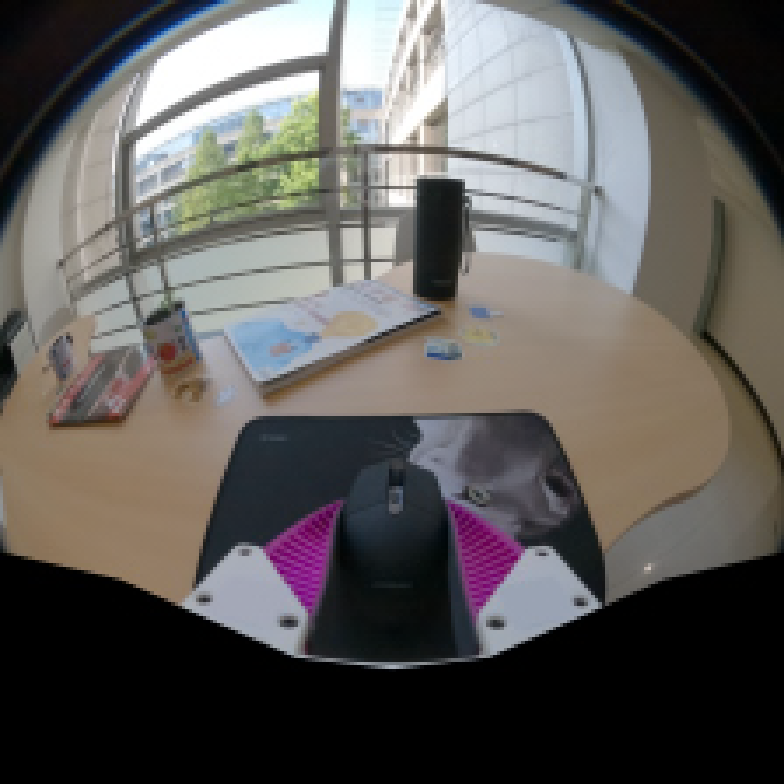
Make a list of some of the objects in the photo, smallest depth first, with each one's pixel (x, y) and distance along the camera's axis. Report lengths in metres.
black mouse pad: [512, 470]; 0.236 m
small sticker: [225, 397]; 0.310 m
patterned mug: [173, 341]; 0.313 m
small sticker: [435, 348]; 0.385 m
white book: [299, 337]; 0.385 m
black cylindrical speaker: [439, 201]; 0.401 m
small sticker: [474, 334]; 0.416 m

